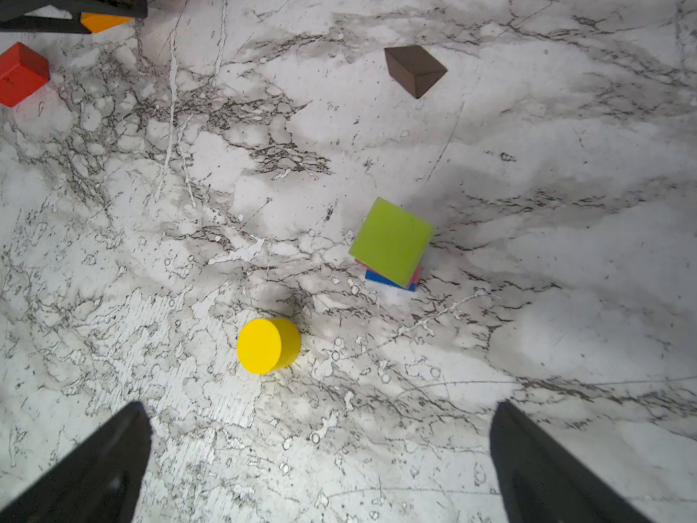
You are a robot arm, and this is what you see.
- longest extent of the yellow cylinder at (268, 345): 0.040 m
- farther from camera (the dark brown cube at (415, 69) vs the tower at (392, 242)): The dark brown cube
